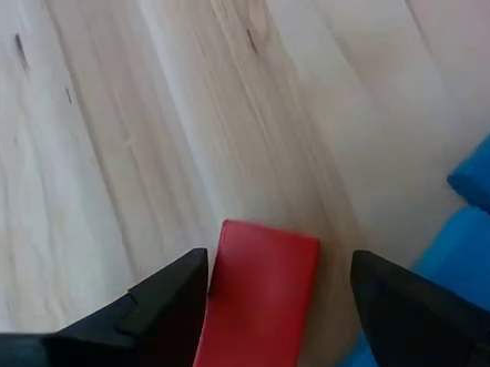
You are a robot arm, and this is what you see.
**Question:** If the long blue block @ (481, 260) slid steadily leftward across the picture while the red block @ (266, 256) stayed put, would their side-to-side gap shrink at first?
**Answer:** yes

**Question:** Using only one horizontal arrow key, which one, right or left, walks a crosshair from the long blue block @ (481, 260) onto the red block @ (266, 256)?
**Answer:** left

